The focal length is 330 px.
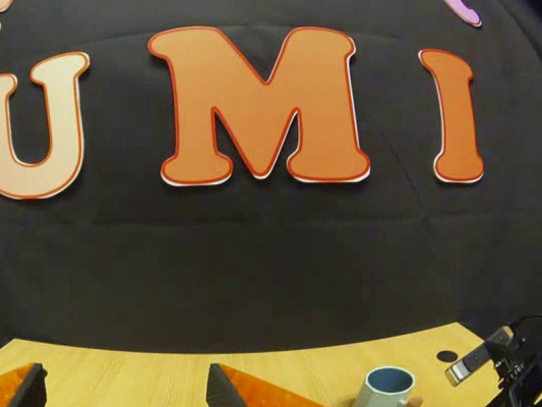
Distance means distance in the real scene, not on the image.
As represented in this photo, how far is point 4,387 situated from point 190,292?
0.541 meters

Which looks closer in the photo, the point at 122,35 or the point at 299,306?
the point at 122,35

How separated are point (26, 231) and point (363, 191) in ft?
2.259

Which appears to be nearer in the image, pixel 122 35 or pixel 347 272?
pixel 122 35

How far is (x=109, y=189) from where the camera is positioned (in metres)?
0.542

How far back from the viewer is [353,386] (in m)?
0.506

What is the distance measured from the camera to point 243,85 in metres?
0.546

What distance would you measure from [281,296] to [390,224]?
0.913 feet

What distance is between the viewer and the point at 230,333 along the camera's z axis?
626mm

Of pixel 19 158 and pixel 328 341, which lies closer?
pixel 19 158

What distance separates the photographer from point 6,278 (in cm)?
52.9

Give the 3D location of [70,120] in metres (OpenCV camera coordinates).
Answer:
(-0.360, -0.189, 0.509)

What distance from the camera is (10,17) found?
0.448 metres

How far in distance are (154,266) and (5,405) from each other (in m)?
0.538

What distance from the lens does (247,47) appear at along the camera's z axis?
1.793 ft

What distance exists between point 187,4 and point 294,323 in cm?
74.7

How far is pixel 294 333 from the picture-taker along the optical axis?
2.124ft

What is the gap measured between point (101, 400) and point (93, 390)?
3.8 cm

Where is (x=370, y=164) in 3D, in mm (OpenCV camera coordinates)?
(201, -84, 615)

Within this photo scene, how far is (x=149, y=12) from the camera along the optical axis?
511 millimetres

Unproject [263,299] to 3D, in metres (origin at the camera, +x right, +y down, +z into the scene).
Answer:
(-0.005, 0.211, 0.624)
